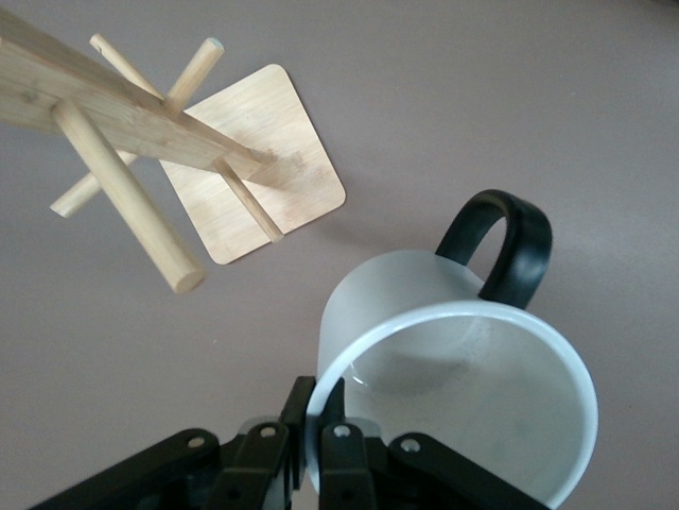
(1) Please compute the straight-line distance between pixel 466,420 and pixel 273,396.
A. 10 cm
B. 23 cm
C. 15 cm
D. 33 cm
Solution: D. 33 cm
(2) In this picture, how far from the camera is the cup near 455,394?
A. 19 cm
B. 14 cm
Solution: A. 19 cm
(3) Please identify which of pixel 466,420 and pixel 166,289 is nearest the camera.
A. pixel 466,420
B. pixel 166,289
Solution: A. pixel 466,420
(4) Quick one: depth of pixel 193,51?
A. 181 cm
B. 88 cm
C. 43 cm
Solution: C. 43 cm
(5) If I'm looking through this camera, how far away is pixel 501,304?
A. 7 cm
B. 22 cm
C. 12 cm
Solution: C. 12 cm
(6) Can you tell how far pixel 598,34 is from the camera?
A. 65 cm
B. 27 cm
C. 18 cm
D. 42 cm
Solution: D. 42 cm
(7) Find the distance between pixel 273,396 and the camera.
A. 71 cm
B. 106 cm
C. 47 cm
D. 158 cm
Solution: C. 47 cm
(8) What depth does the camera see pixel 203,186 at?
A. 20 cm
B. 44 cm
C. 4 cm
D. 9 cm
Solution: B. 44 cm
